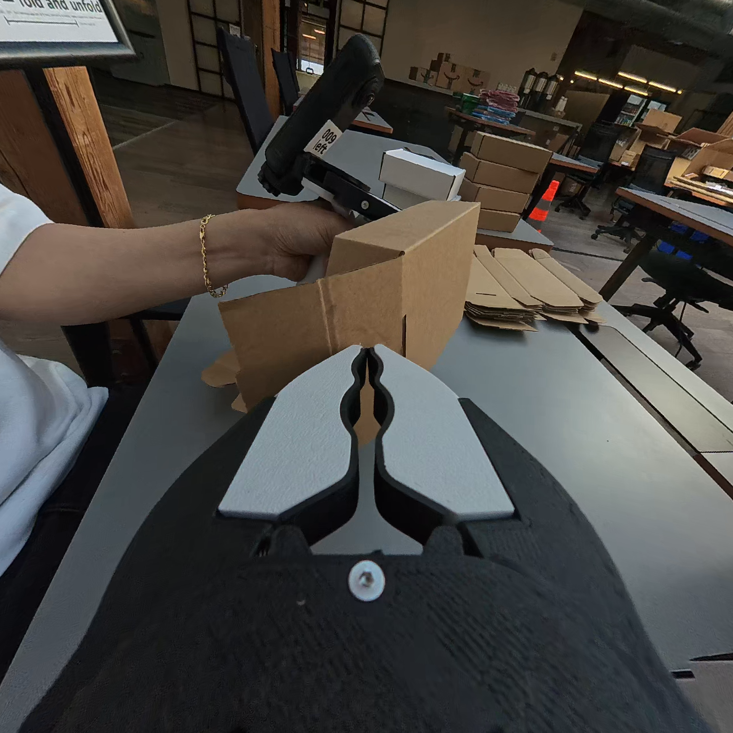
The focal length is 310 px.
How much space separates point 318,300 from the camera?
133mm

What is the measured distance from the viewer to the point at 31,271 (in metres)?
0.27

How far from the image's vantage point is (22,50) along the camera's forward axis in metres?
0.39

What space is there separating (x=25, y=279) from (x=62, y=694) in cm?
36.2

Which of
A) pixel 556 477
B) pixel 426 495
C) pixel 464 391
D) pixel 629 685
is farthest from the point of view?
pixel 464 391

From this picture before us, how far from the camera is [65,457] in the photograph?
26.0 centimetres

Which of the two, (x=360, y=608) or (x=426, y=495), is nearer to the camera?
(x=360, y=608)

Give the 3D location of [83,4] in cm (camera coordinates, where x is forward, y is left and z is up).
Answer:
(45.4, 41.8, 53.4)

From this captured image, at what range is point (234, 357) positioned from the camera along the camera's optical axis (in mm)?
304

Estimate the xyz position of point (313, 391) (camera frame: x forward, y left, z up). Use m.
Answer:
(0.098, 0.017, -0.008)

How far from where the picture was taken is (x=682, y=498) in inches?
12.19

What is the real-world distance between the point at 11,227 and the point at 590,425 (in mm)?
604

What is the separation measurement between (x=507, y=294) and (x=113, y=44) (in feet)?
2.51

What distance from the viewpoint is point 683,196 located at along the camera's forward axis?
3460 mm

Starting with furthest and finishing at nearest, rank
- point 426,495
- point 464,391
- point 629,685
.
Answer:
point 464,391 > point 426,495 > point 629,685

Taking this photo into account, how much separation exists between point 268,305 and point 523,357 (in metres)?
0.40

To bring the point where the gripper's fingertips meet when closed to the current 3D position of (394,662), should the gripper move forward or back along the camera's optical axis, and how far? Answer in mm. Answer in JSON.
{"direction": "back", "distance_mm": 103}

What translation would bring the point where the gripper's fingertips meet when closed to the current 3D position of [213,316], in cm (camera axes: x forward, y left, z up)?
(22.4, 18.4, 5.2)

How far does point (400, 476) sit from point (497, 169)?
80.9 cm

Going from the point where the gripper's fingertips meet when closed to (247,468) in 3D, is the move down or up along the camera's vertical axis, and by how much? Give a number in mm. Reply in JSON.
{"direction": "down", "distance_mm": 32}

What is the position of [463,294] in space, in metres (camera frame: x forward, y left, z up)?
(0.257, -0.081, 0.060)

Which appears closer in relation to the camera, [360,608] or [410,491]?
[360,608]

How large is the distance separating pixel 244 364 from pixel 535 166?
0.81 m

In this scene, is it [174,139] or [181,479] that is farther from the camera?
[174,139]

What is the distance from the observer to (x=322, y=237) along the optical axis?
10.05 inches

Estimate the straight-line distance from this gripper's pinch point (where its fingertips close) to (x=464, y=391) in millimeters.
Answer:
247

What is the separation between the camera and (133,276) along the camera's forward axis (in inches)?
11.01
